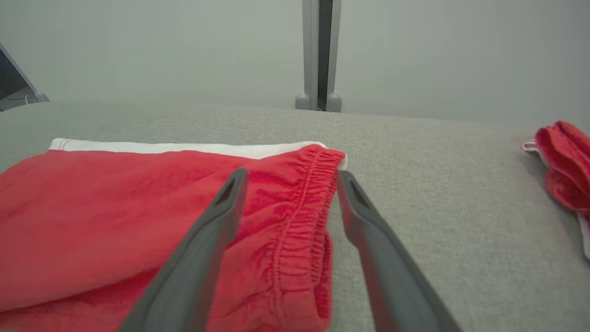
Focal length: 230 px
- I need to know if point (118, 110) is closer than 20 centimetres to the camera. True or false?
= false
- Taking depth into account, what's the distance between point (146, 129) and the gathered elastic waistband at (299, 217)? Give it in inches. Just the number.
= 10.2
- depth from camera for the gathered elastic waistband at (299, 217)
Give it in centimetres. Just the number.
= 12.3
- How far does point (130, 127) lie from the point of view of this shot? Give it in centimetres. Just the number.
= 29.3
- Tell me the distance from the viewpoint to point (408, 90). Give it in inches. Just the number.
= 21.4
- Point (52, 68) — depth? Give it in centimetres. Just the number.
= 70.7
